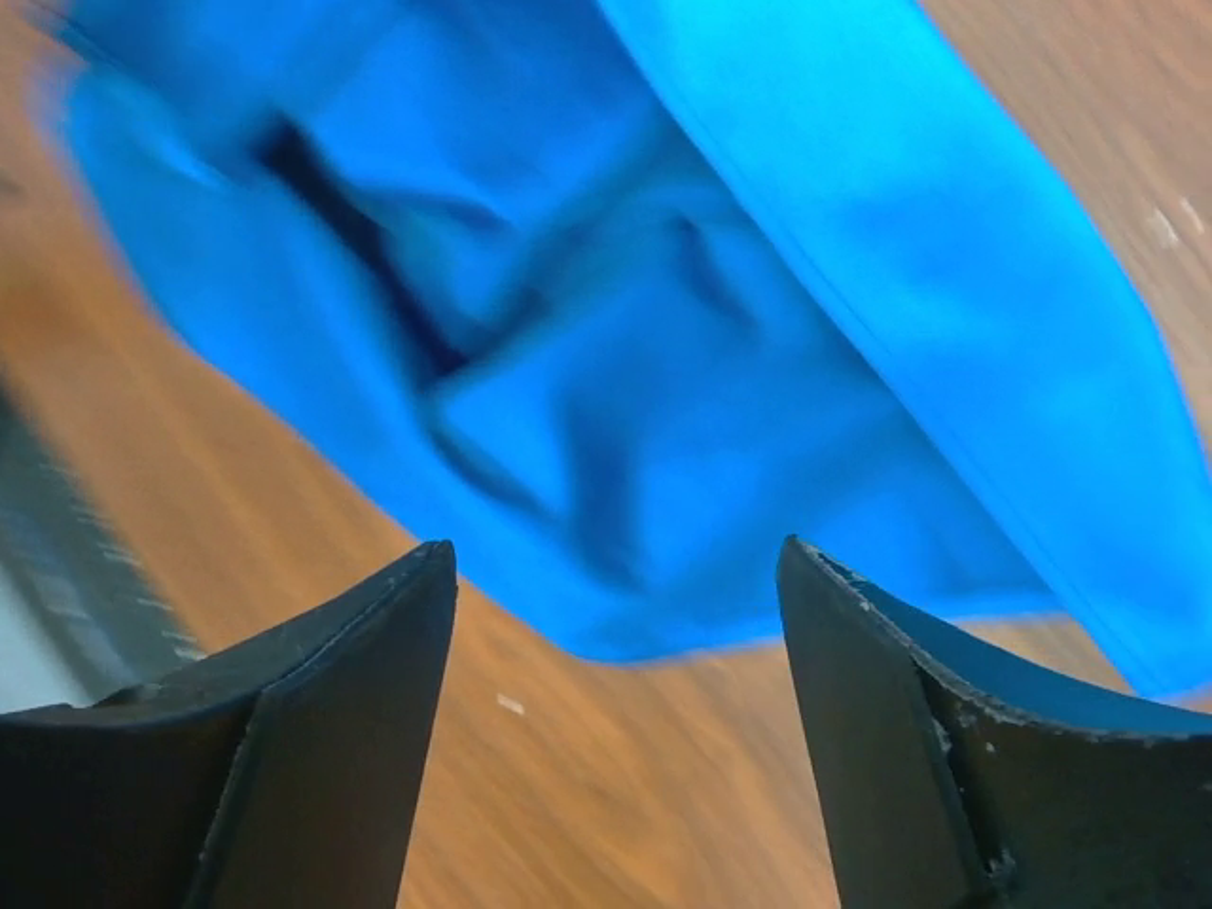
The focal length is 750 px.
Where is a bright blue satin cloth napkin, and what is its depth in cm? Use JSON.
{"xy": [760, 283], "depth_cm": 23.7}
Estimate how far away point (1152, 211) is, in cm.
19.8
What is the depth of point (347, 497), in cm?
33.9
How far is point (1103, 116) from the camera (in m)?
0.198
